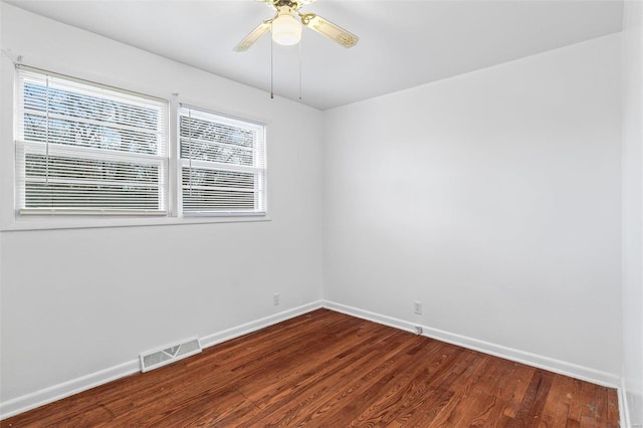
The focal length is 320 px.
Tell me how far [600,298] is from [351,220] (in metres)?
2.35

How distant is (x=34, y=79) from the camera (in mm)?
2152

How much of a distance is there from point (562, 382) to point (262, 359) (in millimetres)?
2327

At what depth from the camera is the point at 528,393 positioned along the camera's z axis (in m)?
2.25

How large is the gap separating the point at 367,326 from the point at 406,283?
0.65 m

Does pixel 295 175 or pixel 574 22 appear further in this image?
pixel 295 175

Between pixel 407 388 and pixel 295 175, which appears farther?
pixel 295 175

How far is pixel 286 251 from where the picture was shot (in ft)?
12.4

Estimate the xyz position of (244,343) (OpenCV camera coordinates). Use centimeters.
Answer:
(-74, 125, 311)

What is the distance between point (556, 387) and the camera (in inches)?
91.4

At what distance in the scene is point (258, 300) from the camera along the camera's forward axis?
3.47m

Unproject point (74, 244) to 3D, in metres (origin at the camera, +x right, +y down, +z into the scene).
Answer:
(-1.74, 0.22, 2.27)

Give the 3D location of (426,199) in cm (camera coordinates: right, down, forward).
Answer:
(107, -15, 327)

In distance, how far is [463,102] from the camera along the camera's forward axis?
3018mm

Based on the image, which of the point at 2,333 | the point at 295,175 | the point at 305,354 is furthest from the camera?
the point at 295,175

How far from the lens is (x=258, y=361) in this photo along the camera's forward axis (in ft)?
9.01

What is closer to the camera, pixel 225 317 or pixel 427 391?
pixel 427 391

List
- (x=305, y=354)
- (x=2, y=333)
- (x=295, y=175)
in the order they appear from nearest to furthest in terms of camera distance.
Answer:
(x=2, y=333) → (x=305, y=354) → (x=295, y=175)

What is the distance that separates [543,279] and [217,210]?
2927 millimetres

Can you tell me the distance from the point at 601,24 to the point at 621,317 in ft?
6.70

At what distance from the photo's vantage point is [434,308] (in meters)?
3.22

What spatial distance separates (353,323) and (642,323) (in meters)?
2.78

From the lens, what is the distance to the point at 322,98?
3744 millimetres
